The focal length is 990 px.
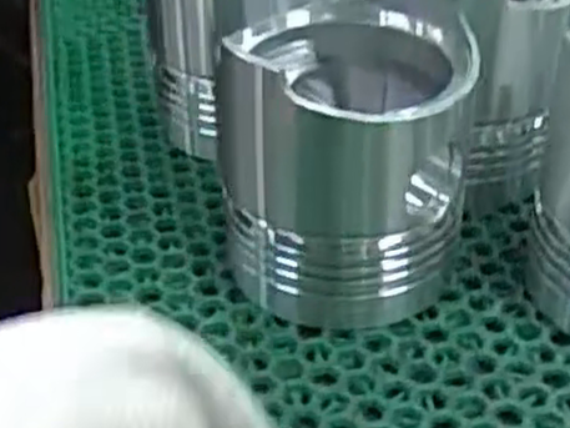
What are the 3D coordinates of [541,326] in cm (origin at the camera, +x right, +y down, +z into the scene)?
(8.8, 3.9, 33.5)

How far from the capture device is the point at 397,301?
13.18 inches

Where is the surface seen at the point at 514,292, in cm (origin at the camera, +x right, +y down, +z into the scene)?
(8.2, 2.8, 35.0)

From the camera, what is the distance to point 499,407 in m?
0.305

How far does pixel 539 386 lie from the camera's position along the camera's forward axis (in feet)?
1.027

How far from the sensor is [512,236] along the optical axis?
37.3 centimetres

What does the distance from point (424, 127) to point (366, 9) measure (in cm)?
7.5

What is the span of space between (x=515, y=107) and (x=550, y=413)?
0.120 m

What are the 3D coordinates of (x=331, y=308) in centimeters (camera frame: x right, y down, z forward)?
(1.6, 3.2, 33.4)

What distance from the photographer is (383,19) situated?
34.6 cm

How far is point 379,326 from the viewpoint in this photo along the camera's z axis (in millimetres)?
336

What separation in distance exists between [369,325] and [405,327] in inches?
0.51

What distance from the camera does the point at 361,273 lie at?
324mm

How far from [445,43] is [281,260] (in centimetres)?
9.2

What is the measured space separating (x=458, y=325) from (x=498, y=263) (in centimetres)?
3.8

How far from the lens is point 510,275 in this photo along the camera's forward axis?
35.9 centimetres

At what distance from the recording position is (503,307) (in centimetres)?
34.6

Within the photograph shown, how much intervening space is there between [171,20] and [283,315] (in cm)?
16.4
